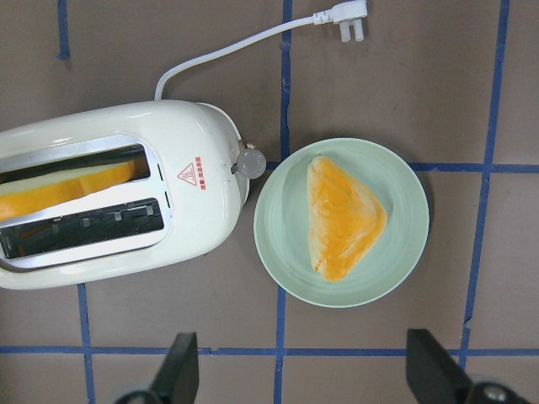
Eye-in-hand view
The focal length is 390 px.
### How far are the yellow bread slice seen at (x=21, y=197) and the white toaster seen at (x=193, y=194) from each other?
11.1 centimetres

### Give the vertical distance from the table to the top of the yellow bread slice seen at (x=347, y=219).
4.5 centimetres

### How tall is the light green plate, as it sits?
1.7 centimetres

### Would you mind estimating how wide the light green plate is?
20.0 centimetres

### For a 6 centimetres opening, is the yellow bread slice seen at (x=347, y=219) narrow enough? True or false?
False

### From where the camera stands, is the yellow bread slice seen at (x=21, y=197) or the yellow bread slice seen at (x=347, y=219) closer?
The yellow bread slice seen at (x=21, y=197)

